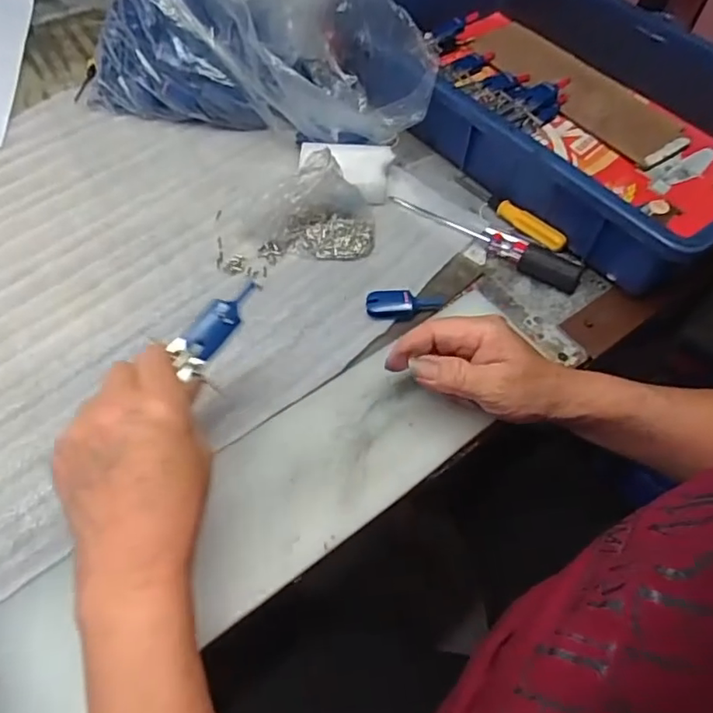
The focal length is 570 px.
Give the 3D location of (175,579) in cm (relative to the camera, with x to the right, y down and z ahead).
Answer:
(-7.6, 9.3, 24.0)

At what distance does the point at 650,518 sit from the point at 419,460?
138 millimetres

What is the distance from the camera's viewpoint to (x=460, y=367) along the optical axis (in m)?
0.348

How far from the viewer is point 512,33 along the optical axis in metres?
0.684

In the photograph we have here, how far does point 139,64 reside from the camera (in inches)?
21.04

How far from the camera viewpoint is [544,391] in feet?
1.150

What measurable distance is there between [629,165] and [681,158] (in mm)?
62

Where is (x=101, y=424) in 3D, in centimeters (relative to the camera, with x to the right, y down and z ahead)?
(-11.3, 3.0, 25.3)

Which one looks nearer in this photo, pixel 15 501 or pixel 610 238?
pixel 15 501

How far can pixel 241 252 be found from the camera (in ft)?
1.571

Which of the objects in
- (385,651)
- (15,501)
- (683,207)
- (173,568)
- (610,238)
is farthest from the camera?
(683,207)

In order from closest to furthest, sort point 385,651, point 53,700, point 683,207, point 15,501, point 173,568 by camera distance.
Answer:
point 173,568 → point 53,700 → point 15,501 → point 385,651 → point 683,207

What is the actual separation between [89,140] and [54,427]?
30.6 cm

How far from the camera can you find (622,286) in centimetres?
48.5

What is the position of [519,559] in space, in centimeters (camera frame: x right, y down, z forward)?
(13.2, 16.4, 46.2)

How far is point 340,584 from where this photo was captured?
45.3 cm

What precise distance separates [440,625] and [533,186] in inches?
14.49

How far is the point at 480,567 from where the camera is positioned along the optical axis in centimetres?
46.3

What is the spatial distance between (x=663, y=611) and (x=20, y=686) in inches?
12.21

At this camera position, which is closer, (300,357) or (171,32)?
(300,357)

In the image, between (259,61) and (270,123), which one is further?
(270,123)

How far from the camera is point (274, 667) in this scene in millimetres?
407

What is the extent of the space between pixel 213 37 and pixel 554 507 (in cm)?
50.1
